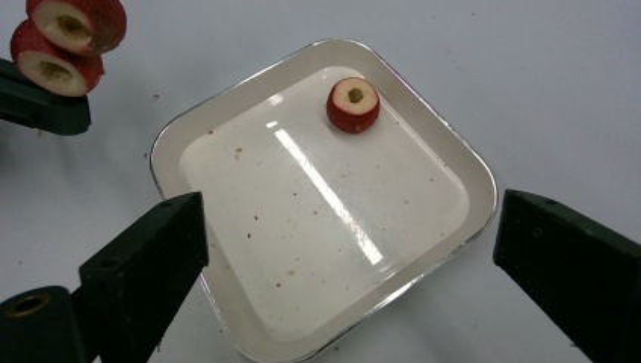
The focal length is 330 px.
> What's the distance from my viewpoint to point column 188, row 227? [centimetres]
It's roughly 8.1 centimetres from the lens.
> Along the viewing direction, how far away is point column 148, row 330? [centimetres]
Estimated at 6.4 centimetres.
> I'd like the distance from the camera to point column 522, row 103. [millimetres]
Its depth is about 202 millimetres.
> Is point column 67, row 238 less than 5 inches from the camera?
nope
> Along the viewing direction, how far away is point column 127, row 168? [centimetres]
Looks like 20.4 centimetres.
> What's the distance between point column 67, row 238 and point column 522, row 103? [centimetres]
I'd say 28.3 centimetres.
